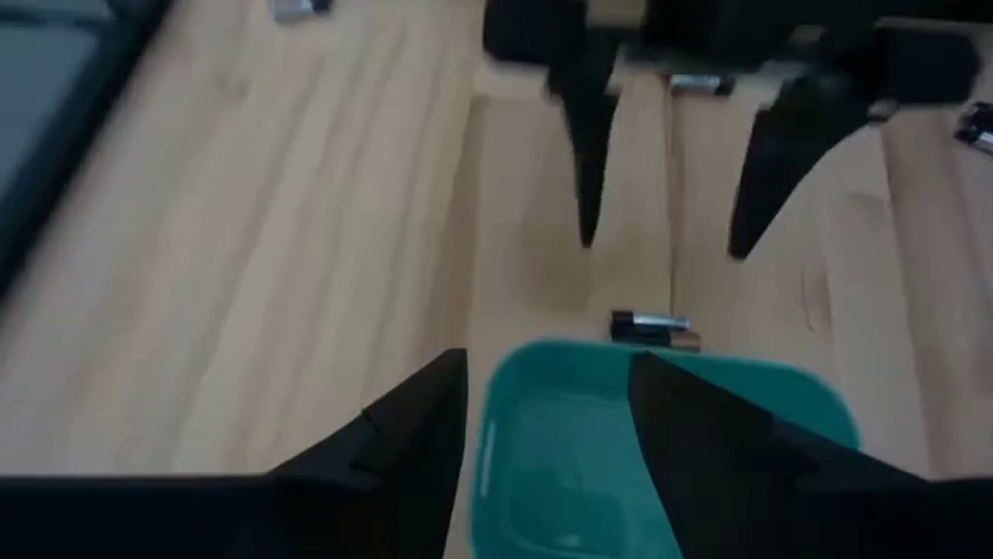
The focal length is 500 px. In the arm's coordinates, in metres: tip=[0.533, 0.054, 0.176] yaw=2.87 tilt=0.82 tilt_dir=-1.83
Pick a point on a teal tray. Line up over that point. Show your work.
Teal tray: at (567, 503)
Spot straight below the gripper: (525, 467)
Error right in the image: about 0.020 m
Error up in the image: about -0.016 m
Image right, in the arm's axes = (cos(yaw), sin(yaw)) = (cos(2.87), sin(2.87)) = (-0.963, 0.268)
Image up, in the arm's axes = (-sin(yaw), cos(yaw)) = (-0.268, -0.963)
Move = error right * image right + error up * image up = 0.020 * (-0.963, 0.268) + (-0.016) * (-0.268, -0.963) = (-0.015, 0.021) m
Target = tip + move = (0.533, 0.054) + (-0.015, 0.021) = (0.518, 0.075) m
Distance to move = sqrt((-0.015)^2 + 0.021^2) = 0.026 m
Lined up before moving (within 0.02 m)? 0.026 >= 0.02, so no
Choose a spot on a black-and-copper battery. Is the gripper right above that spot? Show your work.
Black-and-copper battery: at (640, 328)
Spot straight below the gripper: (525, 467)
Error right in the image: about 0.065 m
Error up in the image: about 0.073 m
Image right, in the arm's axes = (cos(yaw), sin(yaw)) = (cos(2.87), sin(2.87)) = (-0.963, 0.268)
Image up, in the arm's axes = (-sin(yaw), cos(yaw)) = (-0.268, -0.963)
Move = error right * image right + error up * image up = 0.065 * (-0.963, 0.268) + 0.073 * (-0.268, -0.963) = (-0.082, -0.053) m
Target = tip + move = (0.533, 0.054) + (-0.082, -0.053) = (0.451, 0.001) m
Distance to move = sqrt((-0.082)^2 + (-0.053)^2) = 0.098 m
Lined up (within 0.02 m)? 0.098 >= 0.02, so no
